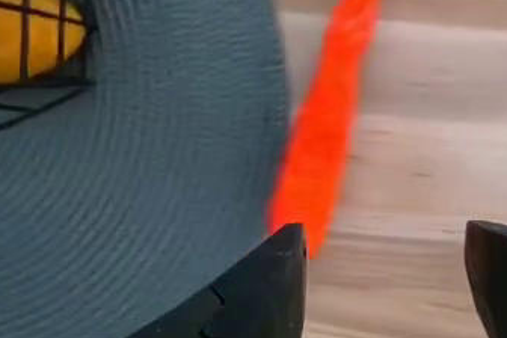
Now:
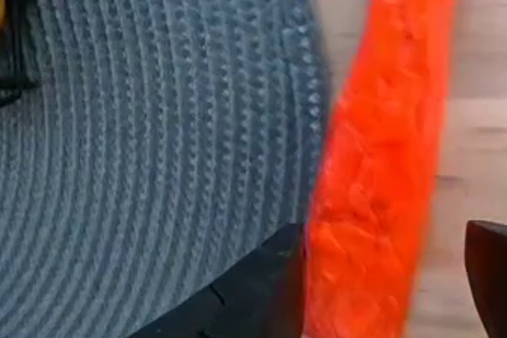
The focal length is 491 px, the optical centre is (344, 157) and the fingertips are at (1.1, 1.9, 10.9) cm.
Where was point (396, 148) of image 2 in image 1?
[327, 139]
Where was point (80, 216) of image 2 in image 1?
[115, 172]
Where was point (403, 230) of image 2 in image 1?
[329, 183]
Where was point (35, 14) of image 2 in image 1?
[97, 38]
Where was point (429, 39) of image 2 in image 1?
[349, 85]
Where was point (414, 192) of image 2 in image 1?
[336, 163]
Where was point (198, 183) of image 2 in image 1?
[202, 152]
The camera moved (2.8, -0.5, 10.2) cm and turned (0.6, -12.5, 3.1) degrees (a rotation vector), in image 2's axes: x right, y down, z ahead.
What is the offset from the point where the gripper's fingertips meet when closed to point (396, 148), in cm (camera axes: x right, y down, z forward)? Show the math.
Same point in image 1: (327, 139)
Lens distortion: small
Without the rotation = (327, 139) rotated by (-0.6, 12.5, -3.1) degrees = (434, 142)
Shift in x = 434 - 396 = 38 px
Pixels from centre = 434 - 344 = 90 px
Depth = (focal length * move right - pixels from centre * move ahead) / shift = (491 * 2.8 - 90 * 10.2) / 38 = (1374.8 - 918) / 38 = 456.8 / 38 = 12.0 cm
Right of the camera = (x - centre x) * depth / focal length = (396 - 344) * 12.0 / 491 = 1.3 cm
Down from the camera = (y - centre y) * depth / focal length = (148 - 157) * 12.0 / 491 = -0.2 cm
From the fingertips = (right, down, depth) - fingertips = (1.3, -0.2, 12.0) - (1.1, 1.9, 10.9) = (0.2, -2.1, 1.1) cm
Between the fingers? no
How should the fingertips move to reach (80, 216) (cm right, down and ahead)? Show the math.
Same point in image 1: (115, 172)
Lens distortion: small
Without the rotation = (115, 172) rotated by (-0.6, 12.5, -3.1) degrees = (236, 185)
Shift in x = 236 - 80 = 156 px
Pixels from centre = 236 - 344 = -108 px
Depth = (focal length * move right - pixels from centre * move ahead) / shift = (491 * 2.8 - (-108) * 10.2) / 156 = (1374.8 - (-1101.6)) / 156 = 2476.4 / 156 = 15.9 cm
Right of the camera = (x - centre x) * depth / focal length = (80 - 344) * 15.9 / 491 = -8.5 cm
Down from the camera = (y - centre y) * depth / focal length = (216 - 157) * 15.9 / 491 = 1.9 cm
From the fingertips = (right, down, depth) - fingertips = (-8.5, 1.9, 15.9) - (1.1, 1.9, 10.9) = (-9.6, 0.0, 5.0) cm
Between the fingers? no
